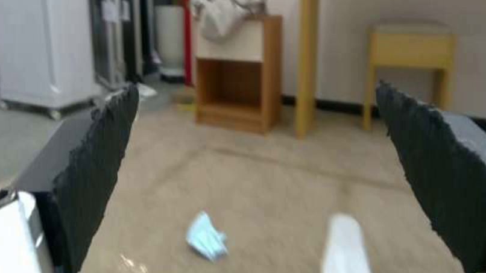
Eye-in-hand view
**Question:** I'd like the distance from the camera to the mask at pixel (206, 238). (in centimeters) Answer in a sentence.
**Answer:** The camera is separated from the mask at pixel (206, 238) by 75.1 cm.

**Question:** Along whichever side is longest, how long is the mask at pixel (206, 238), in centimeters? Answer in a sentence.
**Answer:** The real-world length of the mask at pixel (206, 238) comes to approximately 11.7 cm.

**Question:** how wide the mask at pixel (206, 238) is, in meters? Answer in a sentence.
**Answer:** Width-wise, the mask at pixel (206, 238) comes in at 0.078 m.

